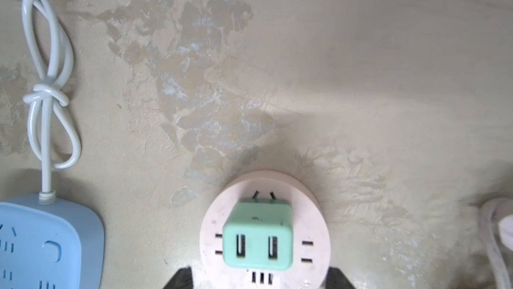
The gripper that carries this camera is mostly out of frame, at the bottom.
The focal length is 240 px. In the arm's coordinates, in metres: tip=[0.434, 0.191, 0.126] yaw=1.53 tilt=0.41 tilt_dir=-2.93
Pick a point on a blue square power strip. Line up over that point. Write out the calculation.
Blue square power strip: at (42, 243)
Where the gripper would land: (267, 246)
Offset right in the picture ≈ -0.195 m
Offset up in the picture ≈ -0.030 m
Picture right, in the arm's axes = (cos(yaw), sin(yaw)) = (cos(1.53), sin(1.53)) = (0.041, 0.999)
Picture up, in the arm's axes = (-sin(yaw), cos(yaw)) = (-0.999, 0.041)
Move = offset right × picture right + offset up × picture up = -0.195 × (0.041, 0.999) + (-0.030) × (-0.999, 0.041) = (0.022, -0.196) m
Target = tip + move = (0.434, 0.191) + (0.022, -0.196) = (0.456, -0.005) m
Distance to move = √(0.022² + (-0.196)²) = 0.197 m
Lined up before the move (within 0.02 m)? 0.197 ≥ 0.02, so no
